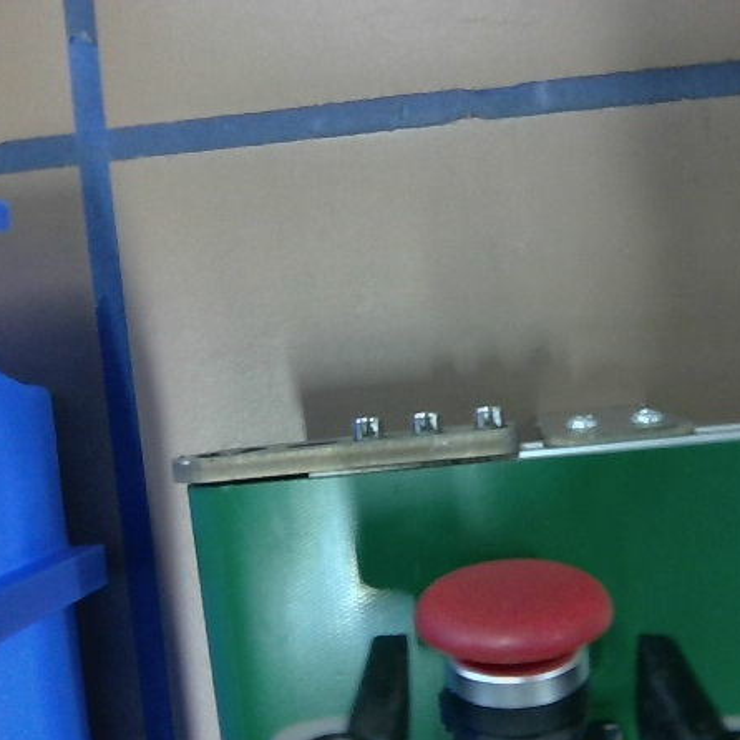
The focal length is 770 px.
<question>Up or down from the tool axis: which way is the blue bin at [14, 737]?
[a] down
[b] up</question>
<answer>a</answer>
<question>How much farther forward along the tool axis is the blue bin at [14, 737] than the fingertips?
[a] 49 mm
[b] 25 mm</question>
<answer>a</answer>
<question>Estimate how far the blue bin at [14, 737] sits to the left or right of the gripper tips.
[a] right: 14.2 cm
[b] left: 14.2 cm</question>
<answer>b</answer>
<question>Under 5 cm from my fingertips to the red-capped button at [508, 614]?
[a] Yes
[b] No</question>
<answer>a</answer>
